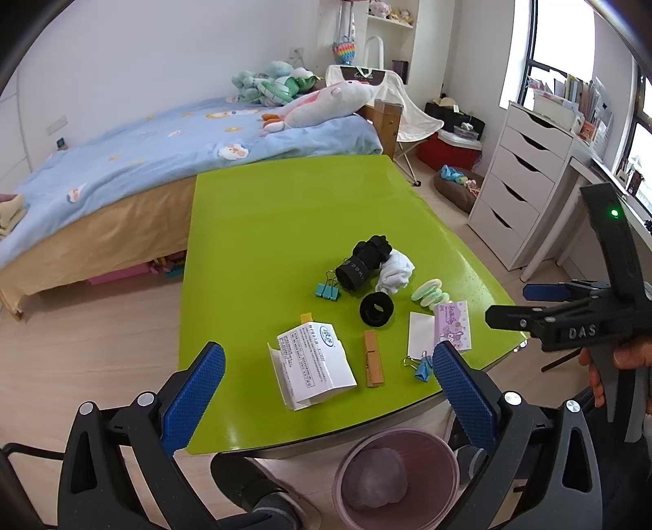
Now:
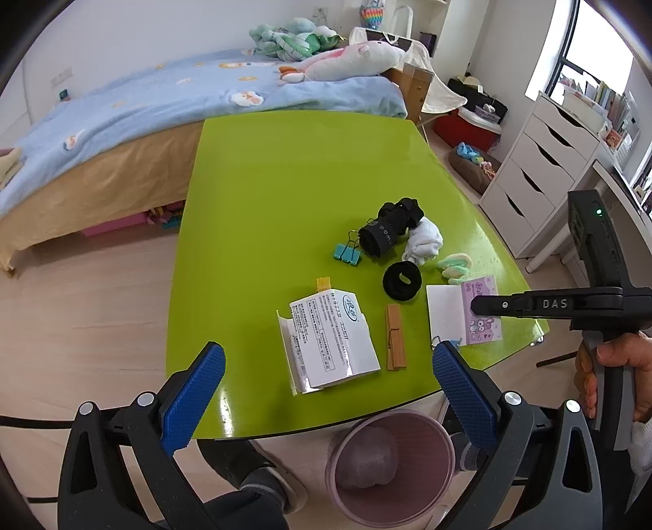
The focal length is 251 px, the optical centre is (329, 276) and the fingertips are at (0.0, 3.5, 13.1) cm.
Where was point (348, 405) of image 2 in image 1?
[334, 418]
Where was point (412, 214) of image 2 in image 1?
[381, 249]
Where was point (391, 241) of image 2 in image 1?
[363, 276]
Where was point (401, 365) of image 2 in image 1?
[379, 381]
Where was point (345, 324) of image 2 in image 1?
[322, 349]
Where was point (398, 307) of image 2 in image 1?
[374, 332]
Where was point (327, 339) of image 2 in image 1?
[308, 362]
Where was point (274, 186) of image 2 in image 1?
[261, 236]
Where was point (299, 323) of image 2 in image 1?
[285, 352]
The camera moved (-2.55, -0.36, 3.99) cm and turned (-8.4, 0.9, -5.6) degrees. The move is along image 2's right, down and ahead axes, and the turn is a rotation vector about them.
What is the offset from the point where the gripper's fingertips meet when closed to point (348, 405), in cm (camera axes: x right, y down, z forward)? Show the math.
In image 1: (334, 418)
Lens distortion: too large to triangulate
Estimated depth ≈ 18.2 cm
Right of the camera ≈ 1.6 cm
Down from the camera ≈ 10.3 cm
Offset = (right, down, depth) - fingertips = (1.6, 10.3, 18.2) - (0.0, 3.5, 13.1) = (1.6, 6.8, 5.1) cm
If I closed now, would that point be between the fingertips? no
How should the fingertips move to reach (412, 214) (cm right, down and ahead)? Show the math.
In image 1: (381, 249)
Lens distortion: too large to triangulate
Estimated depth ≈ 25.2 cm
Right of the camera ≈ 8.9 cm
Down from the camera ≈ -6.6 cm
Offset = (right, down, depth) - fingertips = (8.9, -6.6, 25.2) - (0.0, 3.5, 13.1) = (8.9, -10.1, 12.1) cm
If I closed now, would that point be between the fingertips? no
